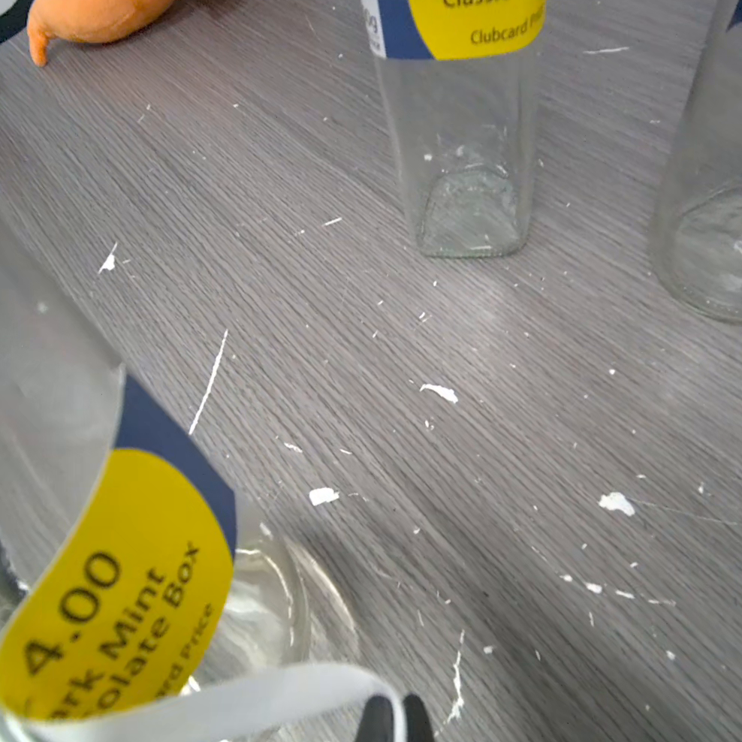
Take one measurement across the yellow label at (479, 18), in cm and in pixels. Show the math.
Real size ≈ 3.8 cm
Opposite edges: (412, 18), (543, 18)
Size in pixels = 543 − 412 = 131 px
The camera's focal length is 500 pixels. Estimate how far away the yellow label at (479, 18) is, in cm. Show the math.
Distance = focal length × real size / size in pixels = 500 × 3.8 / 131 = 14.5 cm
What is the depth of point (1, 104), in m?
0.38
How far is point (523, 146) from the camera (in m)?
0.18
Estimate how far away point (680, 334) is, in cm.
18.9
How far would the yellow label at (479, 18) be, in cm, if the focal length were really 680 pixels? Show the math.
Distance = focal length × real size / size in pixels = 680 × 3.8 / 131 = 19.7 cm
